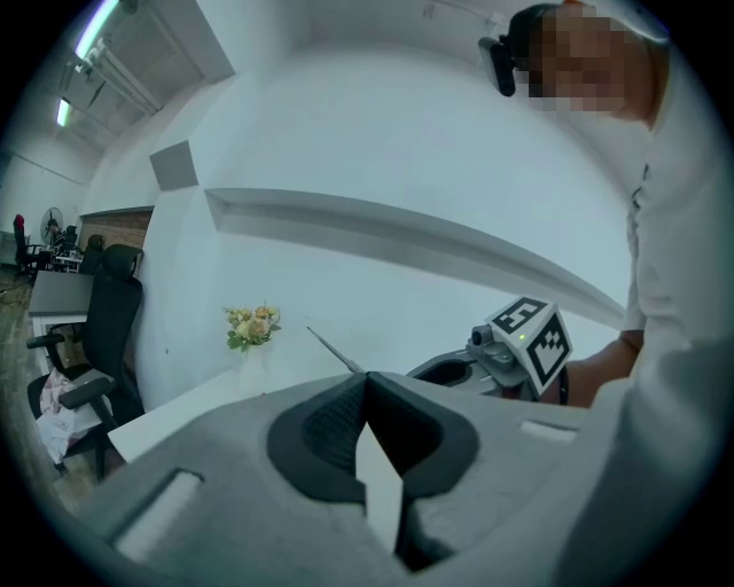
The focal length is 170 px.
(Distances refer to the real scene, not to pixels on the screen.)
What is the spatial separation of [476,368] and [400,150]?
27.27 inches

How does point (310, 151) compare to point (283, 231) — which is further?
point (283, 231)

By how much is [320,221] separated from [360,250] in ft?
0.709

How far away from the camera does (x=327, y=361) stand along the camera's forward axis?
2.247 feet

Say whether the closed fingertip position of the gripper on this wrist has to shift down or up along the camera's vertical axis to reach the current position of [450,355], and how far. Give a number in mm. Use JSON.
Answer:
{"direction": "down", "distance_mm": 27}

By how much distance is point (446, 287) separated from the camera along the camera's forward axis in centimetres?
69.5

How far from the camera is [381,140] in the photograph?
0.518m

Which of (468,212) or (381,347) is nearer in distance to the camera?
(468,212)

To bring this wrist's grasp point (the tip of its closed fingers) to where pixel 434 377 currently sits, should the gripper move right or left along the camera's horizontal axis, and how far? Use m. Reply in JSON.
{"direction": "right", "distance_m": 0.074}

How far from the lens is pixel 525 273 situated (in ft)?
2.290

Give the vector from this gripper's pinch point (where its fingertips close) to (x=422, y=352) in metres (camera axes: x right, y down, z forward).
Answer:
(0.225, 0.202, 0.578)

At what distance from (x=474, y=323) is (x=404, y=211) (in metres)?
0.562

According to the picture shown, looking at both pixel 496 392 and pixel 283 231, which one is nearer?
pixel 496 392

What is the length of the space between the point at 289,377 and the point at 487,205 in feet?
3.468

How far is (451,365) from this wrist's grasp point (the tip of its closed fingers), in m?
0.126

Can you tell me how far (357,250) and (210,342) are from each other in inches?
33.99

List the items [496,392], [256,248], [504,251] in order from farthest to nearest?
1. [256,248]
2. [504,251]
3. [496,392]

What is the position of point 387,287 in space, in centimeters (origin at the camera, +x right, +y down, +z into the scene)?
(8.0, -2.0, 69.3)

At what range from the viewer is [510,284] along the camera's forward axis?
0.697m

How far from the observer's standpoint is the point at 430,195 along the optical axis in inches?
20.58

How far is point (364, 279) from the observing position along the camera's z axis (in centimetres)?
69.4

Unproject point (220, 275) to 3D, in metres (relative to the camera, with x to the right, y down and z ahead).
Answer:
(-0.708, -0.080, 0.691)

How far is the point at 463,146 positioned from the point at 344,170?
0.479 meters

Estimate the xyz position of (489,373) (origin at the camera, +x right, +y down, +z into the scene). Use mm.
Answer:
(120, 80, 141)

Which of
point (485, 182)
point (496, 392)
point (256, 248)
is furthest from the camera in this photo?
point (256, 248)

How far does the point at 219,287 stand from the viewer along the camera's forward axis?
689 mm

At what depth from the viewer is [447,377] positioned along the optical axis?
18.9 cm
